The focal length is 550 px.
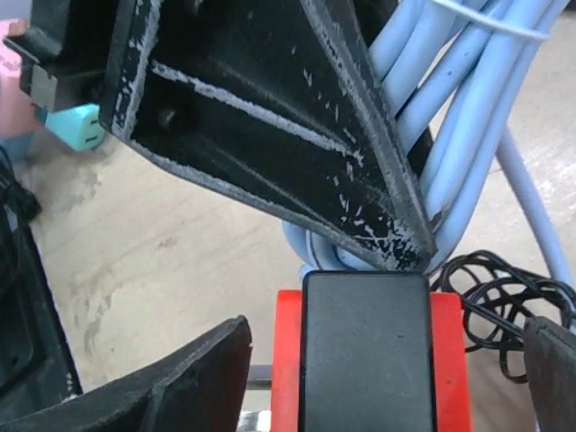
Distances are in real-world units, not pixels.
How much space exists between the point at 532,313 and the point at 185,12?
0.200 meters

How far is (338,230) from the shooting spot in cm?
13.9

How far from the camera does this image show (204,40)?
0.435 ft

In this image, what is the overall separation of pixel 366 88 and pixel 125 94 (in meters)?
0.055

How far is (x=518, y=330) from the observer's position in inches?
8.72

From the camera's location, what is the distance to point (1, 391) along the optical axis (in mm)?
394

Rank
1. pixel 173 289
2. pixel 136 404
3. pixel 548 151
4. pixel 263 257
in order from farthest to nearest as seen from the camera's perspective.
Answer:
pixel 173 289, pixel 263 257, pixel 548 151, pixel 136 404

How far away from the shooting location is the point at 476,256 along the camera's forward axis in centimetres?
26.1

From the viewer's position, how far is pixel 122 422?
0.275 feet

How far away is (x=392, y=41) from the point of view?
0.399 feet

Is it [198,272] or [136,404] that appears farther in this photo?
[198,272]

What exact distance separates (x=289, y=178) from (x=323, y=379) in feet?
0.164

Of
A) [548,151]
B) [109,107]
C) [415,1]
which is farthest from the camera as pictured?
[548,151]

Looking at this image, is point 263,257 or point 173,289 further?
point 173,289

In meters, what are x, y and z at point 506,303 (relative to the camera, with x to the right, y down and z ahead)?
(0.100, 0.040, 0.240)

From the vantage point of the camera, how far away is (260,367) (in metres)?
0.309

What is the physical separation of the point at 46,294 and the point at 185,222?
0.117m

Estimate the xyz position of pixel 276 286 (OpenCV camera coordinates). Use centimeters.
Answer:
(-0.5, 4.1, 33.0)

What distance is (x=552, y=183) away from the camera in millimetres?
269

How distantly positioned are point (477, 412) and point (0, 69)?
1.288 feet

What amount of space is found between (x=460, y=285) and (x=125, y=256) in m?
0.239

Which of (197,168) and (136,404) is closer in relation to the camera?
(136,404)

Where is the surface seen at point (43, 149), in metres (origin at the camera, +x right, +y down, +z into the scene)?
(-0.203, -0.056, 0.516)
